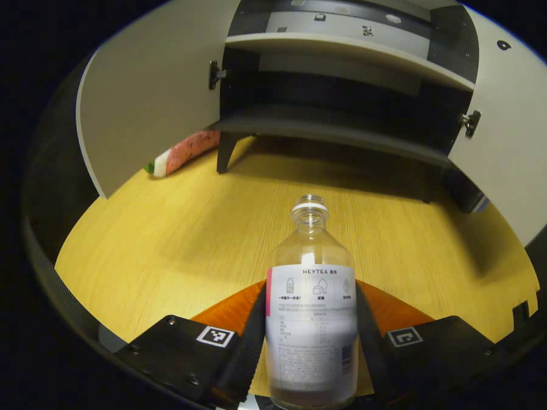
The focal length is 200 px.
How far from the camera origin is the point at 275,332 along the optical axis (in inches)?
3.59

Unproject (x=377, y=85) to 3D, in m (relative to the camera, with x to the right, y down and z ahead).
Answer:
(0.250, -0.359, 0.361)

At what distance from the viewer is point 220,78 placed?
240 millimetres

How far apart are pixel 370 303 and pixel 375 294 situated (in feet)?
0.04

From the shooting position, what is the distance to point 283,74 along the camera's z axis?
41.3cm

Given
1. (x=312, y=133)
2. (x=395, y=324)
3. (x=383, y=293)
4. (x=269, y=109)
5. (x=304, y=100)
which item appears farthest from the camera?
(x=304, y=100)

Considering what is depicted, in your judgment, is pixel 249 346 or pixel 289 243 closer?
pixel 249 346

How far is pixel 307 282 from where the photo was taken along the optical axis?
10.3cm

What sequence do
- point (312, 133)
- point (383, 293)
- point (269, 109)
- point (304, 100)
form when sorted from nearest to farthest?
point (383, 293) → point (312, 133) → point (269, 109) → point (304, 100)

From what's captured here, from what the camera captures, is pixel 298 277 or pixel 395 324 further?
pixel 298 277

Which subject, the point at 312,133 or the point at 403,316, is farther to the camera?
the point at 312,133

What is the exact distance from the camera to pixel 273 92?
1.521 feet

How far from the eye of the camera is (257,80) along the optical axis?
0.40 metres

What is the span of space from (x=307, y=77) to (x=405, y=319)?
56.5cm

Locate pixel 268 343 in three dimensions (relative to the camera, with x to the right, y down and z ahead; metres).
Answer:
(-0.008, 0.096, 0.092)

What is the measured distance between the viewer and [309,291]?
9.9 centimetres

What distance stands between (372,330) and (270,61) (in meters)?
0.60

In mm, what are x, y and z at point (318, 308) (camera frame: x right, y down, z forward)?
(22, 65, 92)

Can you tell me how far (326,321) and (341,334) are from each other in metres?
0.01

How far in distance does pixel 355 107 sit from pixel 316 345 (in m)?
0.56

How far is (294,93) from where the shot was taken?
0.46 m

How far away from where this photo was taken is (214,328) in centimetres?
7.2

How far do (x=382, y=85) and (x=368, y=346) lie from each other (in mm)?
573
